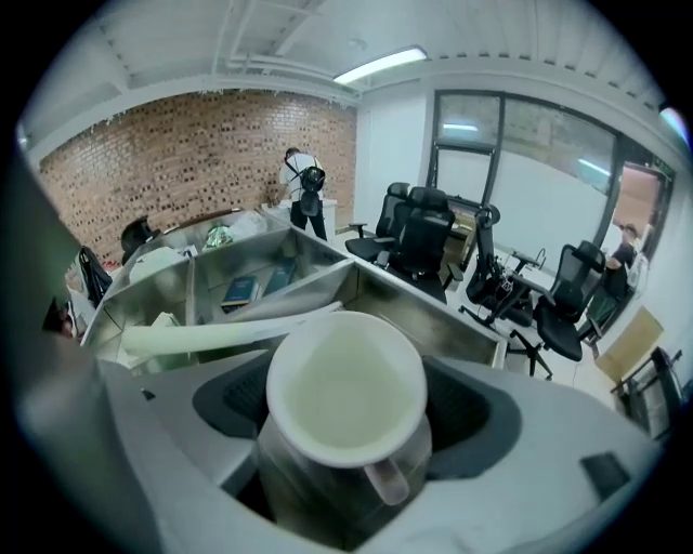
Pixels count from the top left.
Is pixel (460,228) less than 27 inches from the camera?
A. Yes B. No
B.
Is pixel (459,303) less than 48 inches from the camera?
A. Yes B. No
B.
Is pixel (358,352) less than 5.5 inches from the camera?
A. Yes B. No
A.
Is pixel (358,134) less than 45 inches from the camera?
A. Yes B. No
B.
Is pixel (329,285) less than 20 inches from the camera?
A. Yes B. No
A.
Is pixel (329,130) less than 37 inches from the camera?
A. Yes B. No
B.
